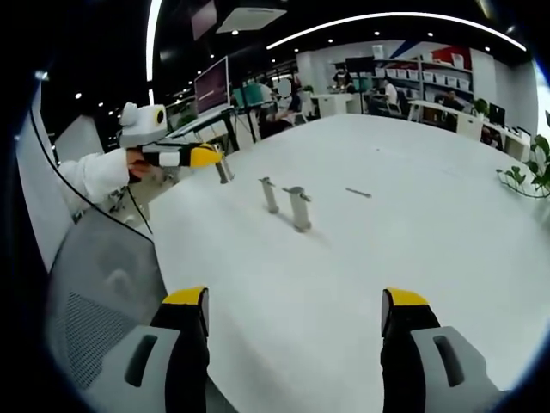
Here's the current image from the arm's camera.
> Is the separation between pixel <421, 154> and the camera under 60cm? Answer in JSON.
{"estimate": true}
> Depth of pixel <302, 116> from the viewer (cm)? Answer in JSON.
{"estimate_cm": 241.2}
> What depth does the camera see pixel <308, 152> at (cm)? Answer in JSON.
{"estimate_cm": 51.8}
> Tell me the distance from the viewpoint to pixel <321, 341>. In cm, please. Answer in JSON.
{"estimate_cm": 13.9}
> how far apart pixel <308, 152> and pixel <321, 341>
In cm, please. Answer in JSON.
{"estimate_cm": 48.2}
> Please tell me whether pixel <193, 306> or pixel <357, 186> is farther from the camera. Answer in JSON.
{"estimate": "pixel <357, 186>"}
